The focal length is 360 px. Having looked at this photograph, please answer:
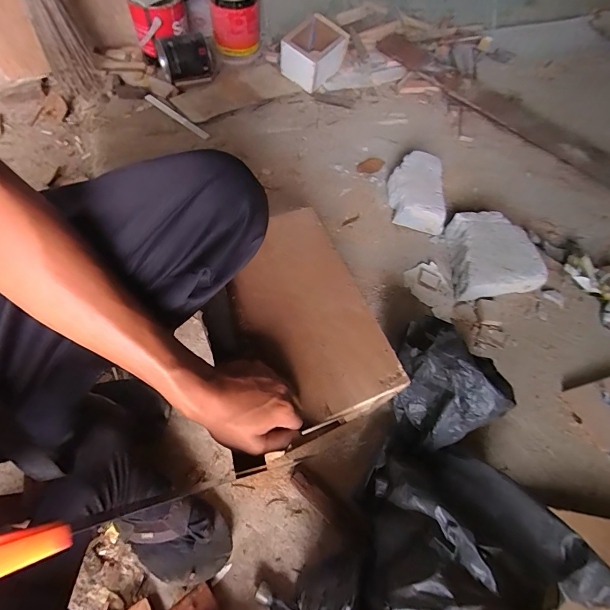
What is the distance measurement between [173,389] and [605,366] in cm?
84.1

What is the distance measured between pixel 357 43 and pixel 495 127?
53.9cm

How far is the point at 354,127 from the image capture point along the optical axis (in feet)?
3.377

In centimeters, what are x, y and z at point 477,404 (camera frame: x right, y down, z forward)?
(25.3, 14.6, 53.0)

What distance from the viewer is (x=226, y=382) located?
1.200 feet

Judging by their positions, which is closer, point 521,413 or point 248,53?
point 521,413

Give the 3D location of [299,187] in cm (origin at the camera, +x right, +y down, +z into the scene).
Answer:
(-1.4, -30.3, 93.1)

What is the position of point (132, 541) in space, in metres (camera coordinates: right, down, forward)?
(-0.245, 0.335, 0.512)

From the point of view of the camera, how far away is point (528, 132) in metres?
1.071

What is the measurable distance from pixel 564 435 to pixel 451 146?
80.6 centimetres

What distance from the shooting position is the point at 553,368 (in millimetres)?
726

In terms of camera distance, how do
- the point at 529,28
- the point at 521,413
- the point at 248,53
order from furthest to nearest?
the point at 529,28
the point at 248,53
the point at 521,413

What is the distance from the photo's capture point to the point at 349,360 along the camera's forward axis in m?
0.475

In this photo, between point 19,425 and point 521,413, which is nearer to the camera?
point 19,425

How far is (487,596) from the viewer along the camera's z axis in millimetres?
448

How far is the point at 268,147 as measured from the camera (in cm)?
97.4

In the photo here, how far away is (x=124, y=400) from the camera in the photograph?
59.0 centimetres

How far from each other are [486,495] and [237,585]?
38.3 centimetres

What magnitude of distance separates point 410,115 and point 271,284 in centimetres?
86.6

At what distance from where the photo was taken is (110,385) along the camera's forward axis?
60.5 cm

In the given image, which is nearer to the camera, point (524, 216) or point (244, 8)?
point (524, 216)

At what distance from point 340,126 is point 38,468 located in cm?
100.7

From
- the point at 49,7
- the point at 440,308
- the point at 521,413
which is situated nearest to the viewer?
the point at 521,413
